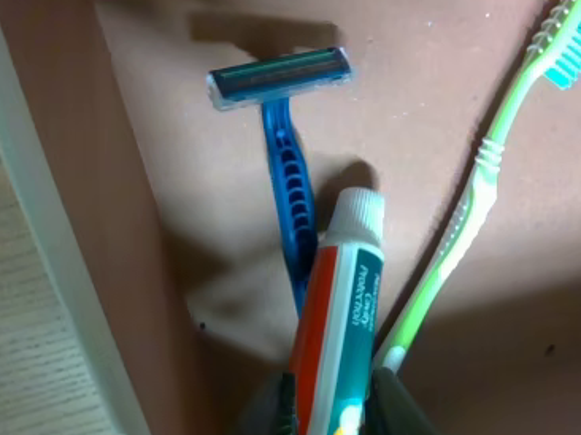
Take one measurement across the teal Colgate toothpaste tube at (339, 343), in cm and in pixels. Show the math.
True span ≈ 2.1 cm
Edge pixels: (296, 338), (372, 347)
Apparent span = √((372 − 296)² + (347 − 338)²) = 77 px
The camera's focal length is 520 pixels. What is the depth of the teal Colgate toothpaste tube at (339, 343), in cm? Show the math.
Distance from the camera = focal length × true span ÷ apparent span = 520 × 2.1 ÷ 77 = 14.2 cm
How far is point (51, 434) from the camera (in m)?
0.187
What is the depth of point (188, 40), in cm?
15.2
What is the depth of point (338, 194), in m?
0.178
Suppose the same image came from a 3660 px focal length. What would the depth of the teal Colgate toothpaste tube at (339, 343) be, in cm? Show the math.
Distance from the camera = focal length × true span ÷ apparent span = 3660 × 2.1 ÷ 77 = 99.8 cm
